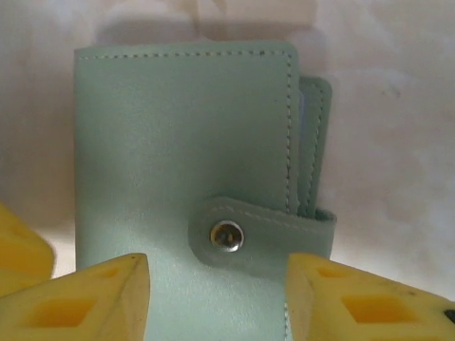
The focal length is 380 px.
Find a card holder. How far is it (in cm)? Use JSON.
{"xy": [189, 136], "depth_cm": 11.0}
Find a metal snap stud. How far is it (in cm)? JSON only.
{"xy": [227, 236], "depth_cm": 10.9}
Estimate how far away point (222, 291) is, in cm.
11.5
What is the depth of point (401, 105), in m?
0.115
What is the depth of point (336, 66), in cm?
11.7
